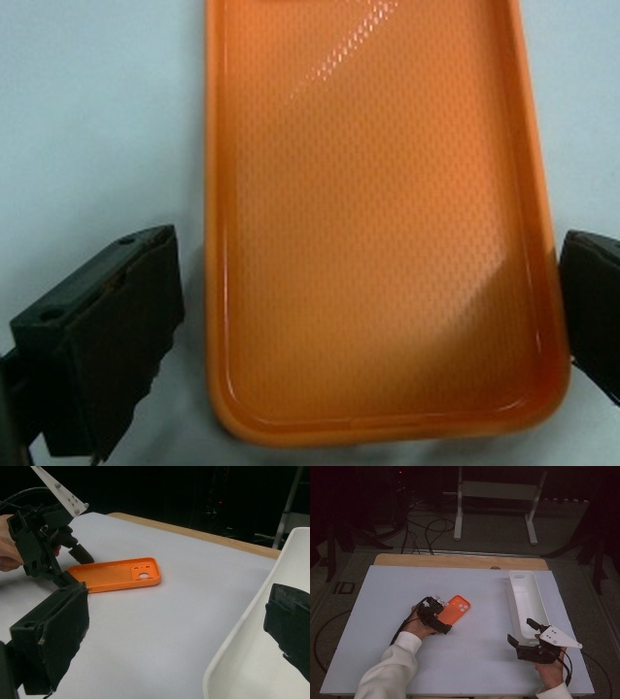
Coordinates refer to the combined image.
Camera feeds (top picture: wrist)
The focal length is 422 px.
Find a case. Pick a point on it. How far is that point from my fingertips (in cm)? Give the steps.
Where the fingertips would meet: at (362, 262), depth ≈ 11.4 cm
Case: at (372, 224), depth ≈ 10.1 cm
Forward = object depth - fingertip depth = 10.1 - 11.4 = -1.3 cm
Right of the fingertips ≈ 0.1 cm
Down from the fingertips ≈ -1.0 cm
Total distance = √(forward² + right² + down²) = √((-1.3)² + 0.1² + (-1.0)²) = 1.6 cm
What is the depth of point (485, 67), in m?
0.11
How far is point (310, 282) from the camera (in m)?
0.10
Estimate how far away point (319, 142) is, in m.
0.10
